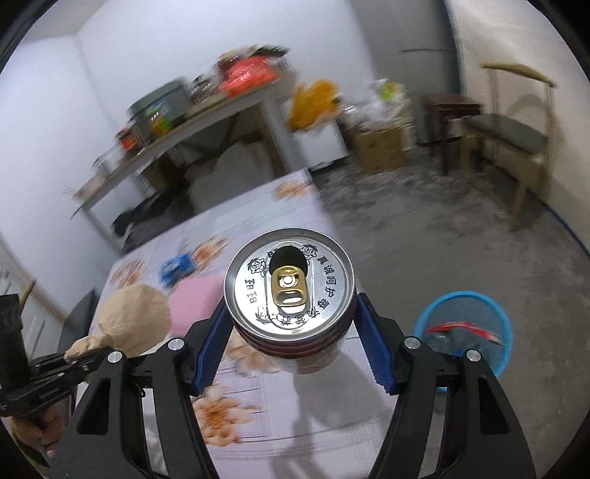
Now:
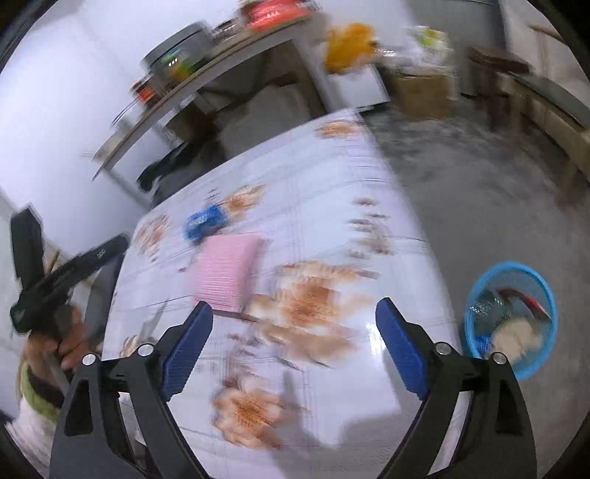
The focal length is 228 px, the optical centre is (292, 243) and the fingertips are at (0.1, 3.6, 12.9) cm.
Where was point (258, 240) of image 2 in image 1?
[220, 282]
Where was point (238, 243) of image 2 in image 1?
[204, 285]
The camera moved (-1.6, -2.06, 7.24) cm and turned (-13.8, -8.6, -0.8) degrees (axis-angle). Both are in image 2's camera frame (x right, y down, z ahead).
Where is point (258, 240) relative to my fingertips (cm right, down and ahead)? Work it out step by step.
In image 1: (220, 282)
Lens distortion: too large to triangulate
Depth ≈ 29.1 cm
Right of the camera = (x − centre x) × depth / focal length = (258 − 292) × 29.1 / 228 = -4.3 cm
Down from the camera = (y − centre y) × depth / focal length = (240 − 243) × 29.1 / 228 = -0.4 cm
Offset = (right, down, depth) − fingertips = (-4.3, -0.4, 29.1) − (0.1, 3.6, 12.9) = (-4.4, -4.0, 16.2) cm
Between the fingers? no
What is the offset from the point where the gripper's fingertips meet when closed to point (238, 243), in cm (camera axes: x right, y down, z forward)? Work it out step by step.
In image 1: (204, 285)
Lens distortion: too large to triangulate
Depth ≈ 28.2 cm
Right of the camera ≈ -6.8 cm
Down from the camera ≈ 0.1 cm
Offset = (right, down, depth) − fingertips = (-6.8, 0.1, 28.2) − (0.1, 3.6, 12.9) = (-6.9, -3.5, 15.3) cm
Between the fingers? no
